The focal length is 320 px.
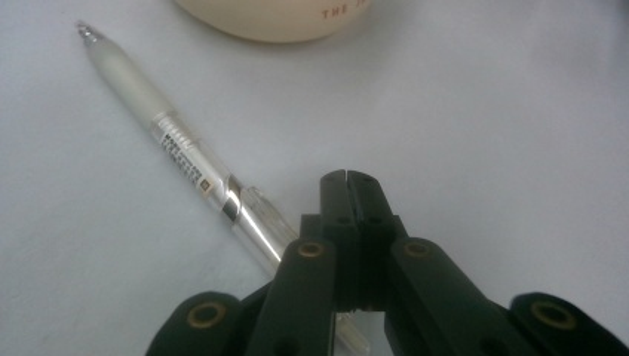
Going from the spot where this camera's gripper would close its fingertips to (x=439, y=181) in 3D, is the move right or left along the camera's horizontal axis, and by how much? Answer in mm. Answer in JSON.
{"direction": "right", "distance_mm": 41}

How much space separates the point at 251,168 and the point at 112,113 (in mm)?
53

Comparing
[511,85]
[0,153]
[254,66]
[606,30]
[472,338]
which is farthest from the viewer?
[606,30]

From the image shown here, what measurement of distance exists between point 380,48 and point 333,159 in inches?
2.63

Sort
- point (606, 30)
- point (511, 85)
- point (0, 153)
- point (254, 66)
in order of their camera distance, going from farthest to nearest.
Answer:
point (606, 30) > point (511, 85) > point (254, 66) > point (0, 153)

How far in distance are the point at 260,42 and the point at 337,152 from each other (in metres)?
0.060

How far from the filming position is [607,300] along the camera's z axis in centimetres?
12.2

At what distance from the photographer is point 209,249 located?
10.1 centimetres

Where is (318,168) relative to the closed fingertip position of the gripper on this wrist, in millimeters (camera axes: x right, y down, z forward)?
(-8, -11, 7)

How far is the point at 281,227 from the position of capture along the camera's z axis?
0.107 m

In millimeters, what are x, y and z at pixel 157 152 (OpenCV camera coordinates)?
(-54, -9, 111)

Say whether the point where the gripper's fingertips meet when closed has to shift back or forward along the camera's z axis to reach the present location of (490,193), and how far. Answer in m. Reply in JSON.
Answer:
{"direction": "forward", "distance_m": 0.018}

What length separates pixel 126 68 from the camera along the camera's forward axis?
0.377ft

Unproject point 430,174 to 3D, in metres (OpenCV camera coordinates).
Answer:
(0.047, -0.002, 0.129)

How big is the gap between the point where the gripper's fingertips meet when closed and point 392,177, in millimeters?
25

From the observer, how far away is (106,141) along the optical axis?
108 millimetres

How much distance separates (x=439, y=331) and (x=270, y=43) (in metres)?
0.128

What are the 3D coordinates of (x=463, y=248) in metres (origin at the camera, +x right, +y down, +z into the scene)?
(0.055, 0.026, 0.119)

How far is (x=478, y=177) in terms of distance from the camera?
133 millimetres

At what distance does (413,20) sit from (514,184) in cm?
9.6

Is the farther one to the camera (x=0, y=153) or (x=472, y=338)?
(x=0, y=153)

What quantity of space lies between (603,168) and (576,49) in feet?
0.258

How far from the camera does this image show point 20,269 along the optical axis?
0.293 feet

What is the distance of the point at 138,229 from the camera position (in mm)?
99

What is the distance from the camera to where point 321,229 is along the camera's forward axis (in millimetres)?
74

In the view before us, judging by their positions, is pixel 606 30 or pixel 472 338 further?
pixel 606 30

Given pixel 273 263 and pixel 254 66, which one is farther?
pixel 254 66
